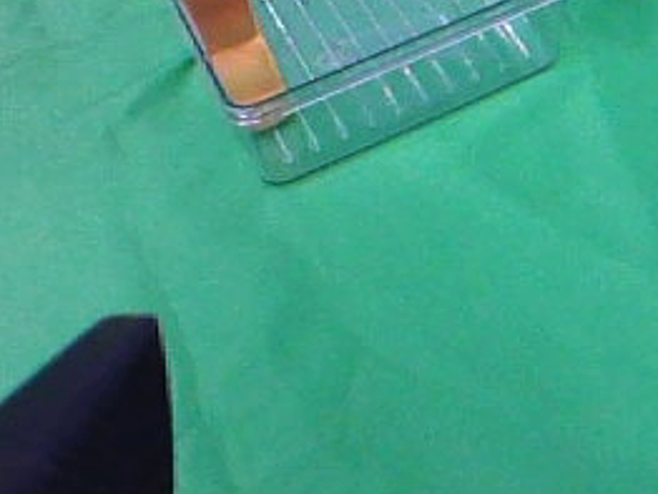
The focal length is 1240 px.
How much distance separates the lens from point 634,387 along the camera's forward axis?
1.267ft

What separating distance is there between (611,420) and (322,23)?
0.649ft

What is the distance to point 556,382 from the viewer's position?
391mm

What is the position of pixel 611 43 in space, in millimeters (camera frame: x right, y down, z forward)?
(108, -77, 463)

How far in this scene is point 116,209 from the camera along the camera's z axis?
1.488 ft

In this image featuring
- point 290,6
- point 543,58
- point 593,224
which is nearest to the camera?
point 593,224

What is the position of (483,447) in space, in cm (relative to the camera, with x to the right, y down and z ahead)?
(4.7, 6.0, 38.3)

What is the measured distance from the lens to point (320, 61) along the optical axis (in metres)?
0.477

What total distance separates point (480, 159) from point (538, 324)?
0.229 ft

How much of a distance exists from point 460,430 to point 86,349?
0.286m

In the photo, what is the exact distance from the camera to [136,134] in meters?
0.471

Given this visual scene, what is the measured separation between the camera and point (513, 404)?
38.9 cm

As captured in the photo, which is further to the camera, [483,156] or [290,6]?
[290,6]

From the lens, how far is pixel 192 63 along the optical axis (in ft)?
1.600

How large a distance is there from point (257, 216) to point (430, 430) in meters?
0.102

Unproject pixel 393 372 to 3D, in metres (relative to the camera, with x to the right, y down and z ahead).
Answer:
(0.021, 0.039, 0.401)

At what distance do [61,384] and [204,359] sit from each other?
1.019ft

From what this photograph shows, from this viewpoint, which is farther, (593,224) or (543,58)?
(543,58)

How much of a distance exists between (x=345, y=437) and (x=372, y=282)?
0.054m

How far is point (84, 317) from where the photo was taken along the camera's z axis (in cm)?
43.0

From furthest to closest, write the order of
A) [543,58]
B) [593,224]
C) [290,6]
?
[290,6] → [543,58] → [593,224]

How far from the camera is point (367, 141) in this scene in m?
0.451
